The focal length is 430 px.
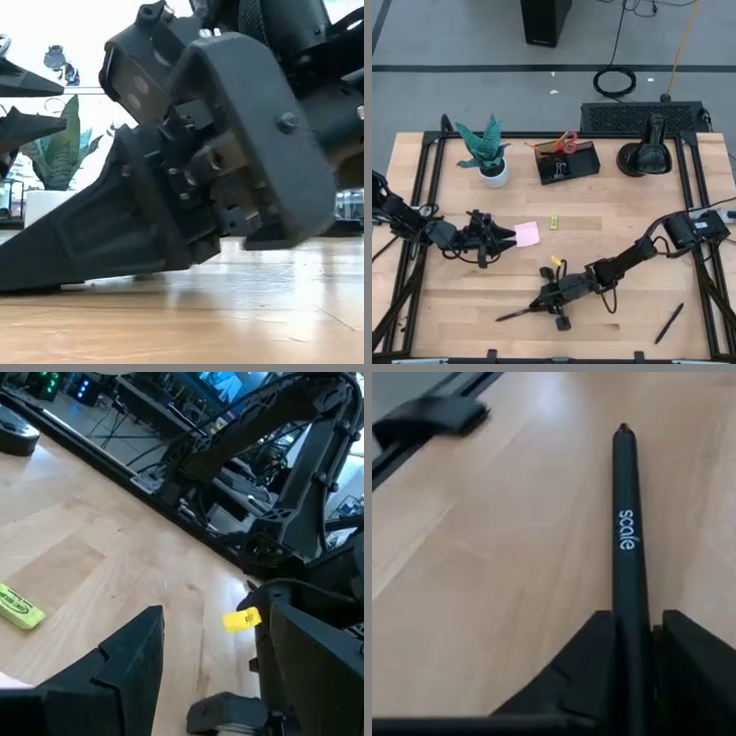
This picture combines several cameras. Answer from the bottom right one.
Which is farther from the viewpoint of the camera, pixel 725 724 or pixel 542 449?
pixel 542 449

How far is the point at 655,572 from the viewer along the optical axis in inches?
3.76

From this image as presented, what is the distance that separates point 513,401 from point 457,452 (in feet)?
0.104

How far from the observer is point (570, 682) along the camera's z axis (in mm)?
67

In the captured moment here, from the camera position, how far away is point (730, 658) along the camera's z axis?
0.236 feet

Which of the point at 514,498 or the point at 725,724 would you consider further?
the point at 514,498

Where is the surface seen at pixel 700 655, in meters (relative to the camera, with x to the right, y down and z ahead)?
(0.025, 0.017, 0.070)

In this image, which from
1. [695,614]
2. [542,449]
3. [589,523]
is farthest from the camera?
[542,449]

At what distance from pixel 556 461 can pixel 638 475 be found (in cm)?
2.9

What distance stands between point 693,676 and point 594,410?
0.344 ft

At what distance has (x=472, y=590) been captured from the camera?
10.4 centimetres

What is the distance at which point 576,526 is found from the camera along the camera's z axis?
0.367 feet

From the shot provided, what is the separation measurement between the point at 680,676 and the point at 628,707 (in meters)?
0.010

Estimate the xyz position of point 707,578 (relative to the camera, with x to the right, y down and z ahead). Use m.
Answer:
(0.034, 0.005, 0.092)

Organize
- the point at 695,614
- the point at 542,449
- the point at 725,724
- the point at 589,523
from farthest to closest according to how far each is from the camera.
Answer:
the point at 542,449
the point at 589,523
the point at 695,614
the point at 725,724

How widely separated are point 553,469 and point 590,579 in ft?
0.145

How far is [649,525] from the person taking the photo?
0.345 feet

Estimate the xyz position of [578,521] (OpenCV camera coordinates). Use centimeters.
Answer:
(0.7, -0.9, 11.3)

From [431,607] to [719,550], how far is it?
6.8 centimetres

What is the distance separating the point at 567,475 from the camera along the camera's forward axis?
4.98 inches

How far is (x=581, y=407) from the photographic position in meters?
0.149

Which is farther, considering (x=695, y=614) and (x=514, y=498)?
(x=514, y=498)

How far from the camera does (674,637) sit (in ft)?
0.252
